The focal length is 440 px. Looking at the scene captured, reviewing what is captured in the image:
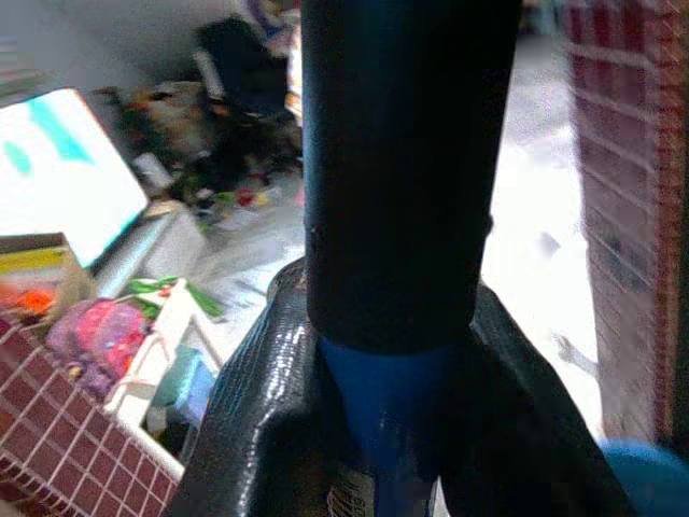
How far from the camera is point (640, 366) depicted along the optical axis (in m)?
0.58

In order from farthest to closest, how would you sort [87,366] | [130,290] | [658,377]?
[130,290] → [87,366] → [658,377]

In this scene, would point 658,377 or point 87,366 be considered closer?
point 658,377

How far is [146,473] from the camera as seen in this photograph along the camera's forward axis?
2.769ft

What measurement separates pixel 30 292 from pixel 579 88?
1.15m

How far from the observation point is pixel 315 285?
0.06 meters

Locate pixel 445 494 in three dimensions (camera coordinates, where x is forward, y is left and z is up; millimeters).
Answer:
(71, -16, -39)

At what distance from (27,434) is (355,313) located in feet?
2.62

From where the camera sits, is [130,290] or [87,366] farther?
[130,290]

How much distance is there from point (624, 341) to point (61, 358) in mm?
1010

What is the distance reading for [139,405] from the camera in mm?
942

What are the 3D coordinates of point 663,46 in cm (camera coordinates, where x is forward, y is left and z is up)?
(34.7, -24.9, 16.1)

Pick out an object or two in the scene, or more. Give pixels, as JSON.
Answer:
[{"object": "broom handle", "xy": [397, 162]}]

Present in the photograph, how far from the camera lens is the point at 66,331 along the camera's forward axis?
0.92 metres

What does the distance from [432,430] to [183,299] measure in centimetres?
123.3

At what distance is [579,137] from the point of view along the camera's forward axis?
539mm

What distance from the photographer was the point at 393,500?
7.1cm

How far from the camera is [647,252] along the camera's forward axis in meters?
0.47
